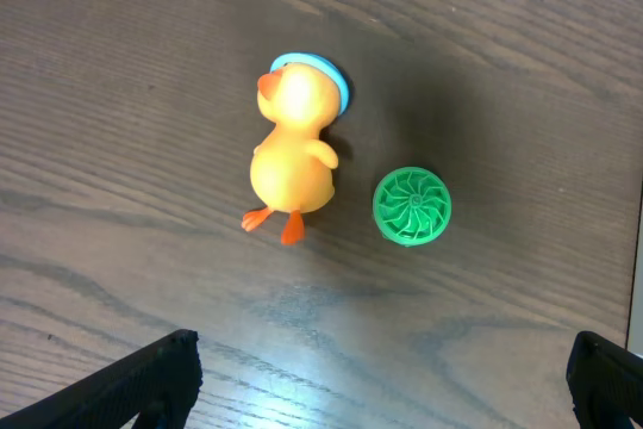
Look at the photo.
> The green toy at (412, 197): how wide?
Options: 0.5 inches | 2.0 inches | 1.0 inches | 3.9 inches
2.0 inches
